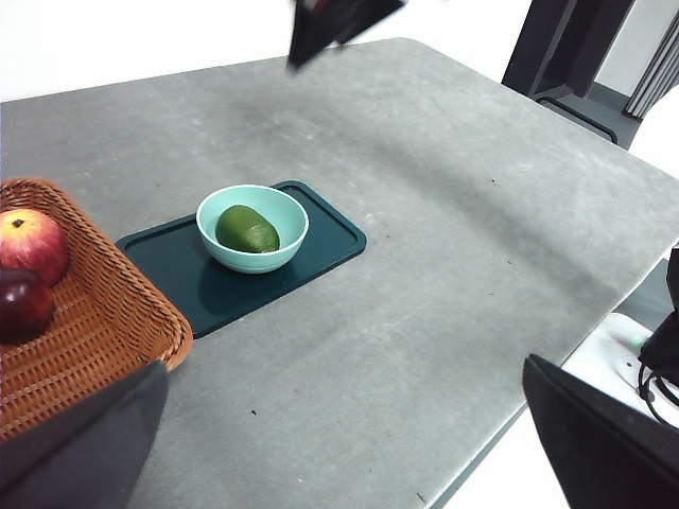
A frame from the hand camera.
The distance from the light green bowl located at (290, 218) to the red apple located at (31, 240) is 25.9 centimetres.
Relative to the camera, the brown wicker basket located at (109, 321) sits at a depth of 46.2 centimetres.
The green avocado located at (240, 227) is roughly 6.8 centimetres across.
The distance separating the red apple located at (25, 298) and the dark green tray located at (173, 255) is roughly 16.9 centimetres.
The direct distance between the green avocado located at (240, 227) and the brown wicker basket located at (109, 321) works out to 16.1 centimetres.
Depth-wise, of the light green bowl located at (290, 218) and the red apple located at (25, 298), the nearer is the red apple.
